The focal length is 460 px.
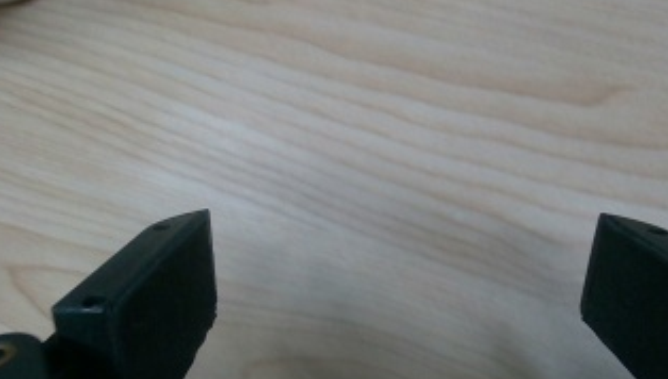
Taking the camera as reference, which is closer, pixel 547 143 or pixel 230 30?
pixel 547 143

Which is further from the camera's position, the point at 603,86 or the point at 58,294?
the point at 603,86

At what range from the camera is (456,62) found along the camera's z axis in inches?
6.51

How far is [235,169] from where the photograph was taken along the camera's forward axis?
0.148 meters

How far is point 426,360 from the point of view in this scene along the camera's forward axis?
0.373 feet

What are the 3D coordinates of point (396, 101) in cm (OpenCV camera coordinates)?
(2.1, -3.0, 15.8)

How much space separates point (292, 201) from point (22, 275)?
80mm

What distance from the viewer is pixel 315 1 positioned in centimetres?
18.7

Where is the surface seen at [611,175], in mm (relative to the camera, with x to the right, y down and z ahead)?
(85, -4, 137)

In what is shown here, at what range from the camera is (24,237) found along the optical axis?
141 mm

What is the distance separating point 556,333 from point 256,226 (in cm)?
8.7

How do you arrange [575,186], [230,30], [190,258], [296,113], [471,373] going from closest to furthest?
[190,258]
[471,373]
[575,186]
[296,113]
[230,30]

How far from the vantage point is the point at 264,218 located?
5.44 inches

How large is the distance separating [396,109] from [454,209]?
4.1 cm

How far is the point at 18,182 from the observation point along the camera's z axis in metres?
0.152

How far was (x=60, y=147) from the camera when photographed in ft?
0.517

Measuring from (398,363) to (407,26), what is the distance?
0.404ft

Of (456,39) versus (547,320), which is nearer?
(547,320)

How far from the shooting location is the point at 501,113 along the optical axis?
15.2 cm

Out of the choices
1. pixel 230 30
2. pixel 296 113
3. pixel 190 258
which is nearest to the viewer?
pixel 190 258

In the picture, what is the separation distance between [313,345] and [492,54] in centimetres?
11.9

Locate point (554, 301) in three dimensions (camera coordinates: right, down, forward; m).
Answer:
(0.059, 0.030, 0.119)

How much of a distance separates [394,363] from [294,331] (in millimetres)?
27
